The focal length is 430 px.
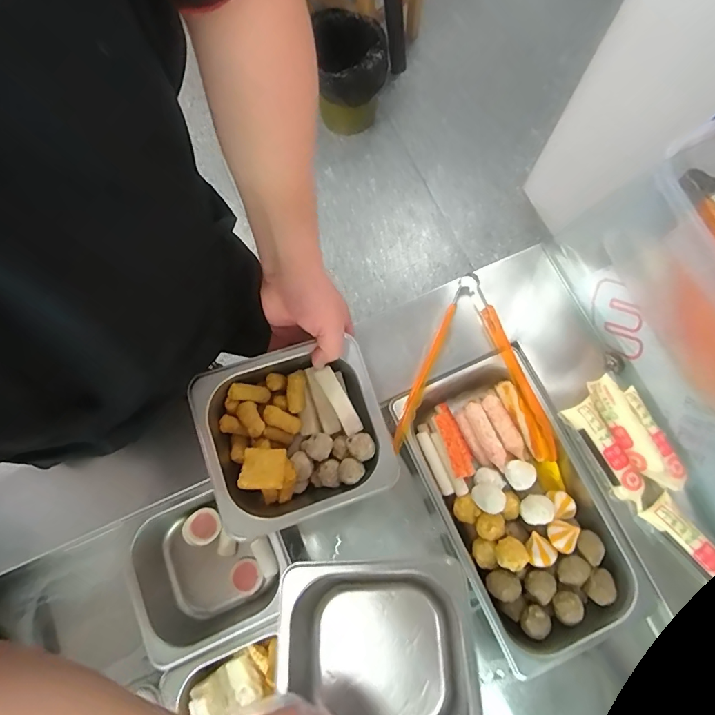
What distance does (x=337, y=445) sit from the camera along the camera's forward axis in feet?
1.457

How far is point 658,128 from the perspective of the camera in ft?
3.623

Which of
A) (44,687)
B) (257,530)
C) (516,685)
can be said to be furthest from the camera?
(516,685)

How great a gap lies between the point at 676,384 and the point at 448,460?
276 millimetres

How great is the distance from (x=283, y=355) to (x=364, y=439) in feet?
0.381

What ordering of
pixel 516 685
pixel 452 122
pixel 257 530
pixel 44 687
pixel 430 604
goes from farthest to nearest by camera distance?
1. pixel 452 122
2. pixel 516 685
3. pixel 430 604
4. pixel 257 530
5. pixel 44 687

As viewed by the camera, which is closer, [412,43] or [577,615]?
[577,615]

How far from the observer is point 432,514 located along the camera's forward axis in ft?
2.005

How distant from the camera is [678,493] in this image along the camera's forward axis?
1.567 ft

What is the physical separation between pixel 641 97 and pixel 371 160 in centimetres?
79.7

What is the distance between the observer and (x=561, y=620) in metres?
0.486

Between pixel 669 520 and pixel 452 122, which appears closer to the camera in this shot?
pixel 669 520

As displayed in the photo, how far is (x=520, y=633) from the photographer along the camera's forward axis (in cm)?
48.4

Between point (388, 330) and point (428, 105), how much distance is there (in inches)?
52.56

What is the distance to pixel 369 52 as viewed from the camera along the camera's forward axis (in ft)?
4.331

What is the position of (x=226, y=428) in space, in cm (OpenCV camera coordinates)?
(-13.4, 7.3, 44.2)

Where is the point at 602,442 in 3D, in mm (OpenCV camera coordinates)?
(270, 94, 479)

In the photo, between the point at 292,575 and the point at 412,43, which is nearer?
the point at 292,575

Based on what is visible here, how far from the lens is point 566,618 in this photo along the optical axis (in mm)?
483

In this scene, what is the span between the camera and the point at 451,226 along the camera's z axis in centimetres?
145.4

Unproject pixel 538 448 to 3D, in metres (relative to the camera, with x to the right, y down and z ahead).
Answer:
(0.218, 0.109, 0.523)

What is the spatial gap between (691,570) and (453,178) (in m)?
1.359

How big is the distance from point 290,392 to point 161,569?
292 mm
